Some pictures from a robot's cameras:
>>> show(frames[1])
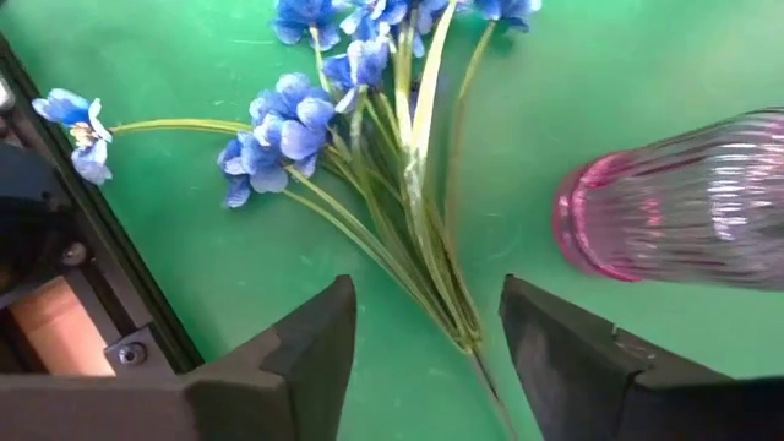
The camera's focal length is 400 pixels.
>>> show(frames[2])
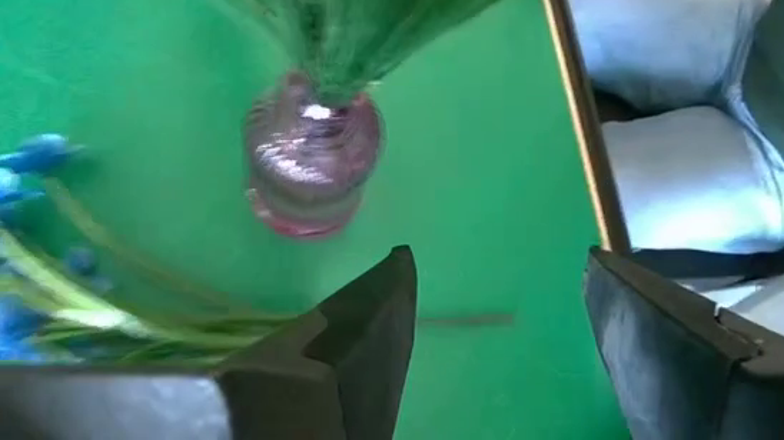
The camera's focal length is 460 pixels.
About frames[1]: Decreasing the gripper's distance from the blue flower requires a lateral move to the left.
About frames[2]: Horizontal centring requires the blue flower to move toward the right.
